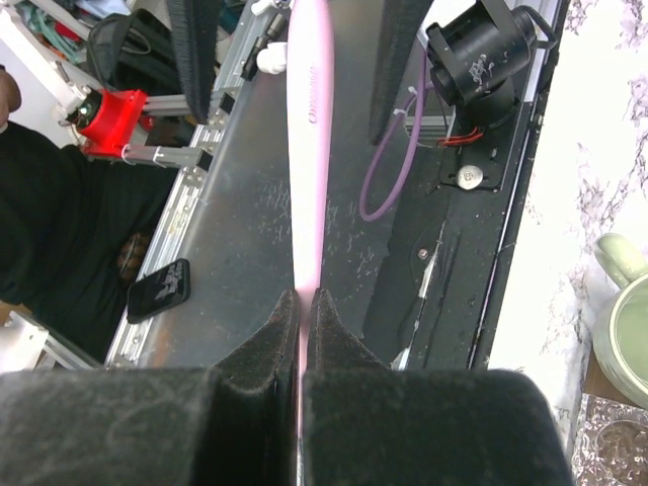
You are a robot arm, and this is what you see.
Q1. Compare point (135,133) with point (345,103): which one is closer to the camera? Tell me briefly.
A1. Point (345,103) sits closer.

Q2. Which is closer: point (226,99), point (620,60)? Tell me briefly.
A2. It looks like point (620,60) is nearer.

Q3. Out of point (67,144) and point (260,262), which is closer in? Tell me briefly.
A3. It's point (260,262).

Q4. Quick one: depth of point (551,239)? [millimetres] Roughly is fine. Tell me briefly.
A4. That's 393 millimetres.

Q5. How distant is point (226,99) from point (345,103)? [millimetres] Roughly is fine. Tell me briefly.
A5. They're about 254 millimetres apart.

